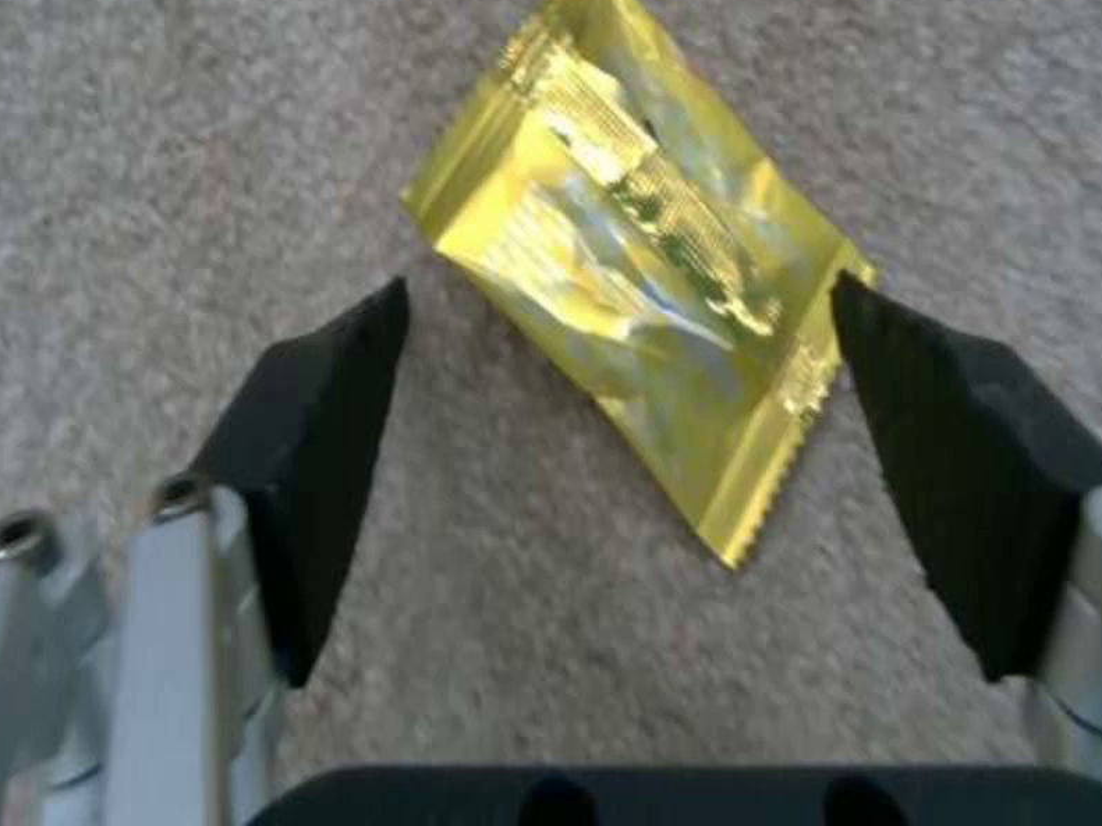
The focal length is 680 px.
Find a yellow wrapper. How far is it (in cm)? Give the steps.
Location: (634, 283)
Opposite edges: (544, 350), (762, 150)
Apparent span = sqrt((762 - 544)^2 + (350 - 150)^2) = 296 px
Actual span: about 5.0 cm
Distance from the camera = focal length * actual span / apparent span = 680 * 5.0 / 296 = 11.5 cm
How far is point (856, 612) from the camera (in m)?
0.121
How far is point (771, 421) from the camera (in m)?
0.124
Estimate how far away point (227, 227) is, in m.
0.115
